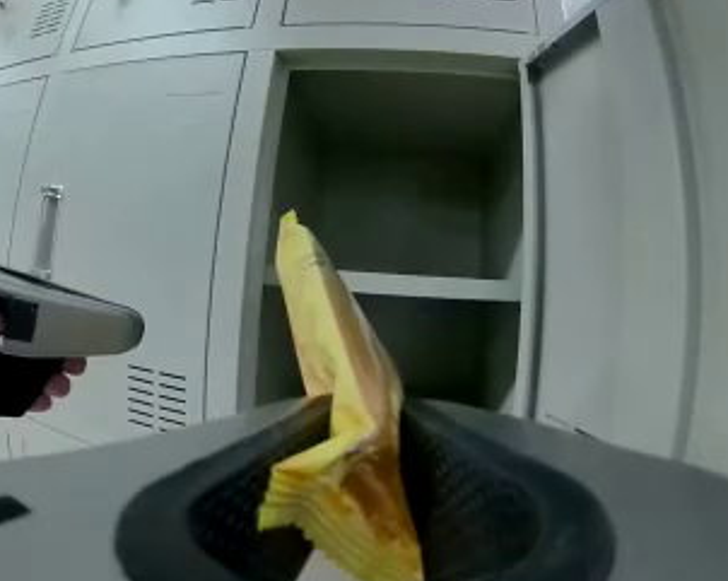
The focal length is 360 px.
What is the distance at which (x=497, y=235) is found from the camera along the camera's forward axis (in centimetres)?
56.2

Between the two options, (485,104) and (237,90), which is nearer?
(237,90)

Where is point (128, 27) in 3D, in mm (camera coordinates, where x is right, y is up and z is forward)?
(-279, 286, 309)

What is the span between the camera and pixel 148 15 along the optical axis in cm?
30.6

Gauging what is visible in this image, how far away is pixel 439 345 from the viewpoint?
0.699m

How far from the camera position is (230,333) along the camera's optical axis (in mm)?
314

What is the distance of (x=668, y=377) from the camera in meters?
0.163

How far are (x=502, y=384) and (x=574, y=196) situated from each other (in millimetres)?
336

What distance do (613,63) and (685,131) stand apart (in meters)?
0.073

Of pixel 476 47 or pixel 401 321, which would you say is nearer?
pixel 476 47

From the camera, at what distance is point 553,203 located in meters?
0.272

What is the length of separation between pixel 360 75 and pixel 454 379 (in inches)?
22.36

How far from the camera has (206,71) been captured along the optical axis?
0.303 metres

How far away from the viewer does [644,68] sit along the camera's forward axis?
15.7 cm

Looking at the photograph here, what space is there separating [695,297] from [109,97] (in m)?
0.524

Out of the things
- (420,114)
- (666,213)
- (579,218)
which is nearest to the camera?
(666,213)

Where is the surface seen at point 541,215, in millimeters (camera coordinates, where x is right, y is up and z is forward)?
(151, 59, 285)
